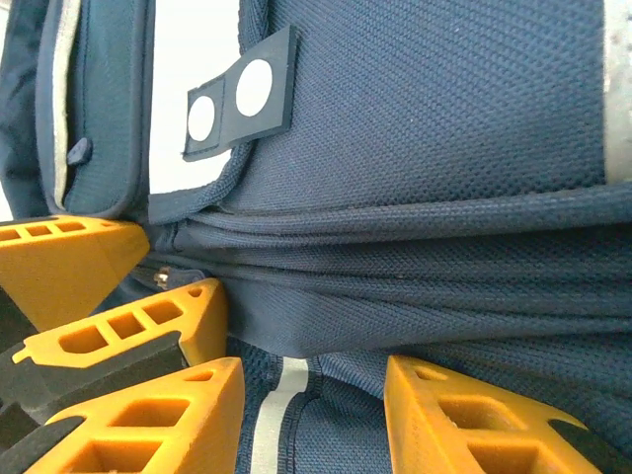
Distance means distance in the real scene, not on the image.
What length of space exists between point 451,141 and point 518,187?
13 millimetres

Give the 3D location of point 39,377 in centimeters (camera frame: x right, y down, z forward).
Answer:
(-6.4, 3.3, 9.0)

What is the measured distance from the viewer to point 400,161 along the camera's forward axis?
0.234 ft

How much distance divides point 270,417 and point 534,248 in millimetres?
84

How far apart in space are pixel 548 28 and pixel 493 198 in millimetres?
25

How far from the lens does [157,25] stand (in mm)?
148

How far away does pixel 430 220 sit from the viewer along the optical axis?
0.066m

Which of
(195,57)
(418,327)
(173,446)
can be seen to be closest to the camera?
(173,446)

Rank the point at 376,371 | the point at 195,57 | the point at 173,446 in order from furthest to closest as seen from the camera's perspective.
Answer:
the point at 195,57 > the point at 376,371 > the point at 173,446

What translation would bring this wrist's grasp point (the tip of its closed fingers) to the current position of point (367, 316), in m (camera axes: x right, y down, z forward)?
(0.011, -0.016, -0.009)

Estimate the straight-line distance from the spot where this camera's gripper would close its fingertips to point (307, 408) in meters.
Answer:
0.023

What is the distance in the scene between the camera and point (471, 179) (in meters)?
0.063

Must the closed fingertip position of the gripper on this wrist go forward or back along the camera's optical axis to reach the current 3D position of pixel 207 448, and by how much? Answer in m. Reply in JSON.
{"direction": "back", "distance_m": 0.028}

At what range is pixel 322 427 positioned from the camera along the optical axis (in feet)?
0.343

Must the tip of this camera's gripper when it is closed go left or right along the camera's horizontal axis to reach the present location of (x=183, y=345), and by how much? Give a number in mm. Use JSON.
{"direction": "left", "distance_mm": 36}

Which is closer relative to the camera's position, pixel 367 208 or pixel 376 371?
pixel 367 208

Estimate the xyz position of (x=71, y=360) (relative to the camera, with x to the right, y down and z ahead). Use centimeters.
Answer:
(-5.9, 3.1, 9.4)

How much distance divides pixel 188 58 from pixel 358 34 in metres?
0.077

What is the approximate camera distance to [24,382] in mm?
89

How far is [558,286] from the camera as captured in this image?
61 mm

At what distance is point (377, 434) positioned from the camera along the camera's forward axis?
0.321ft

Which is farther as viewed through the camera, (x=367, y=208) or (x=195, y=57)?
(x=195, y=57)

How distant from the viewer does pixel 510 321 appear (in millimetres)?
66

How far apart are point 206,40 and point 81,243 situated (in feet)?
0.317

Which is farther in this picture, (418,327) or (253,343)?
(253,343)

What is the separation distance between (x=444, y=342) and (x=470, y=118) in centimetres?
4.4

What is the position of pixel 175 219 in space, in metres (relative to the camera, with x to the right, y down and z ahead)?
(-0.047, -0.005, 0.133)
